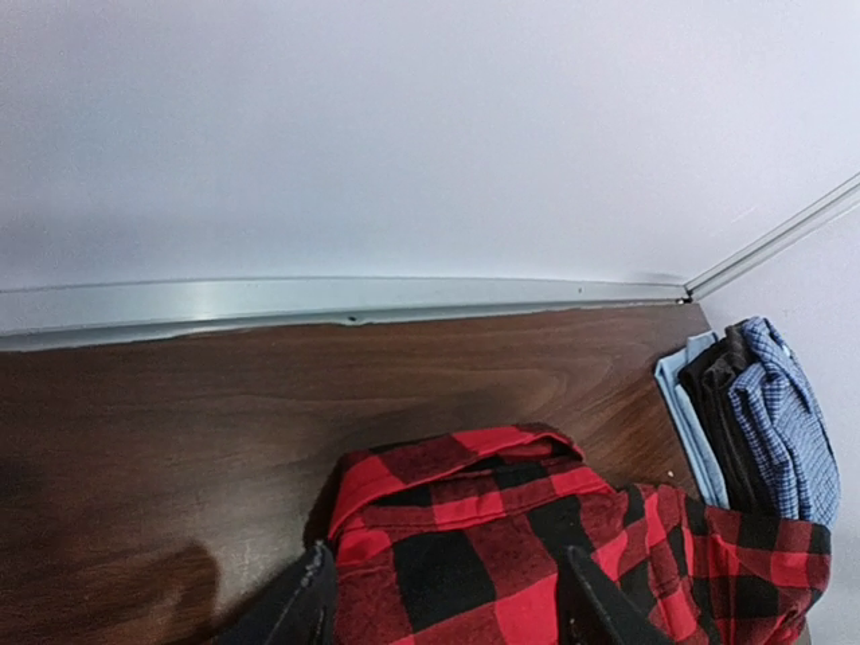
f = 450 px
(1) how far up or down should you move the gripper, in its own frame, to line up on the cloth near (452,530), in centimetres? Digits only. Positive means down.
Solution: 6.3
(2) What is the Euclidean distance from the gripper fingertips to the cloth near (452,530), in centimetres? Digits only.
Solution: 9.3
